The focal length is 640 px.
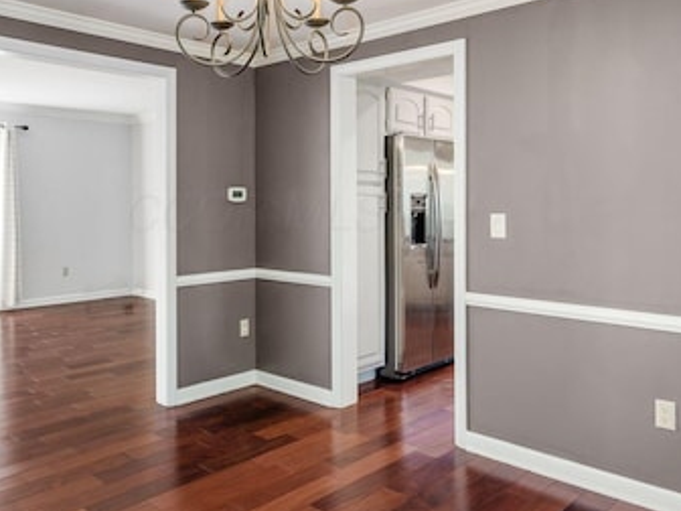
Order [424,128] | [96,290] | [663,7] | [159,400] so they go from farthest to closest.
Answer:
[96,290], [424,128], [159,400], [663,7]

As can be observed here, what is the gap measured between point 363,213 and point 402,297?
2.22ft

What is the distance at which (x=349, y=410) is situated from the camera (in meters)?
4.21

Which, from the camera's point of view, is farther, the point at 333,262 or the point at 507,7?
the point at 333,262

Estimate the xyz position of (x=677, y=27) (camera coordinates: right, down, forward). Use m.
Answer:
(1.43, -0.99, 2.89)

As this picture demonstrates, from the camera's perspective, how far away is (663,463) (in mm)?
3056

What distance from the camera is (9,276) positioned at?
23.7ft

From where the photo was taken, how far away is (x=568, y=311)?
10.7 feet

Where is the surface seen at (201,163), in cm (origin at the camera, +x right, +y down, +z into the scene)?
(-95, -63, 420)

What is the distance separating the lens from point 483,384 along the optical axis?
3589 mm

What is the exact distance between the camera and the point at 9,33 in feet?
10.3

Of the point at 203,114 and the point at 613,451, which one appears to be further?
the point at 203,114

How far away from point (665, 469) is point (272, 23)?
2915 mm

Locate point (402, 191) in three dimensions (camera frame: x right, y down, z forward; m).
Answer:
(0.43, -0.47, 4.71)

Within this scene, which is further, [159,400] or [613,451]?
[159,400]

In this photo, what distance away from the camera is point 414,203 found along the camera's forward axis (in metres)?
4.82

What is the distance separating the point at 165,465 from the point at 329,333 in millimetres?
1415

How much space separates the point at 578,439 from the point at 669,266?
923 mm

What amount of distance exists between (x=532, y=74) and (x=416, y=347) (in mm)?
2317

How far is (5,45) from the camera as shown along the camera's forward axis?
3.14 meters

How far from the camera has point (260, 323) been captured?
15.2 ft

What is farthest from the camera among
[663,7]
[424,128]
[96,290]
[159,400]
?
[96,290]

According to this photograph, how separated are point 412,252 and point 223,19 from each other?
3144 mm
